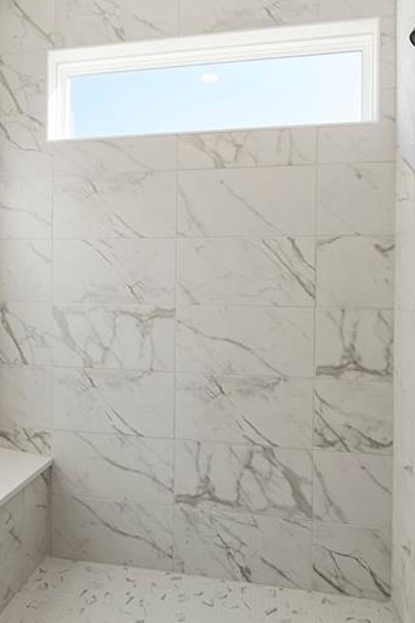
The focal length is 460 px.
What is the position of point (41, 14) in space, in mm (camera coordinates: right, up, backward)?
(-763, 1366, -2032)

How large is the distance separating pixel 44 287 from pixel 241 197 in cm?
97

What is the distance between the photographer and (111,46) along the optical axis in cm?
202

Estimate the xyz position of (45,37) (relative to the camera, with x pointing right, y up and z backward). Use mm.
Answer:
(-746, 1256, -2035)

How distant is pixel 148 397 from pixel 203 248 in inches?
27.2

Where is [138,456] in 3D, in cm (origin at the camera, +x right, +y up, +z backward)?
(-31, -64, -204)

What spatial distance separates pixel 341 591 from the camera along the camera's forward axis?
1.97m

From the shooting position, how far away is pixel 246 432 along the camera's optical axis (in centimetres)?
198

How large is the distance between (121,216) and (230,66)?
846 mm

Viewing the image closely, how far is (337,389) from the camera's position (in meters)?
1.94

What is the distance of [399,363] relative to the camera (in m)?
1.85

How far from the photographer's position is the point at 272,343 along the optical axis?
1956 mm

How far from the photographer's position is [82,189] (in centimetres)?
202

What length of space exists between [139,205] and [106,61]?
0.74 meters

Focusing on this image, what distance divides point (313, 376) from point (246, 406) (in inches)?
11.9

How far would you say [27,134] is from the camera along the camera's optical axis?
206 cm

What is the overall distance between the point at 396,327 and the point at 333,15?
1279 mm

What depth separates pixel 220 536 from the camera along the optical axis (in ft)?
6.61
